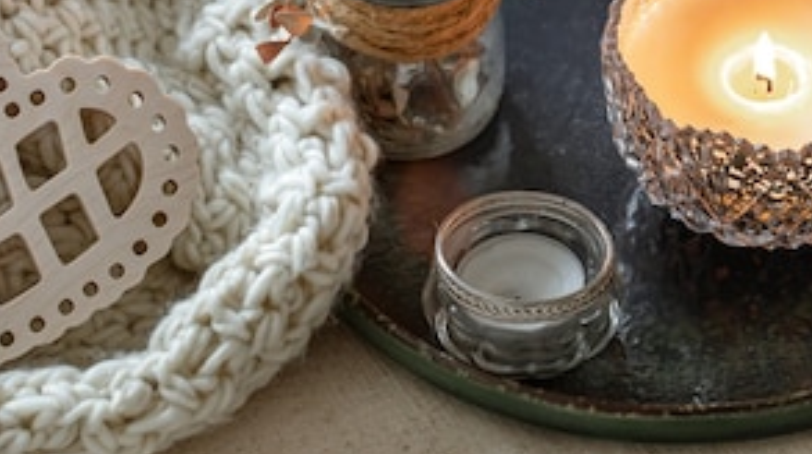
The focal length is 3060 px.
### Depth of the textured candle holder at pixel (741, 164) from the viewer?
A: 96.0 cm
B: 150.3 cm
A

### How far is the empty glass tealight cup from me, looking through this camera?
A: 20.5 cm
B: 58.5 cm
C: 34.6 cm
D: 98.9 cm
D

### Tell me how far it is between the textured candle holder at pixel (741, 164) and the empty glass tealight cup at pixel (522, 283).
A: 33.0 cm
B: 65.2 cm
C: 16.7 cm
D: 8.5 cm
D

### What distance is the spot at (597, 186) from the camera at?
A: 60.4 cm
B: 103.0 cm
C: 35.4 cm
B

### Check: the dark round tray nearer than 48 cm to camera?
A: No
B: Yes
A

### Work out how far the spot at (139, 142) is from the camera's viewpoint.
A: 53.2 cm
B: 97.4 cm
B

### In this picture, how far from the camera is the spot at (494, 244)?
A: 99.3 cm
B: 244.9 cm
C: 156.0 cm
D: 63.3 cm
A

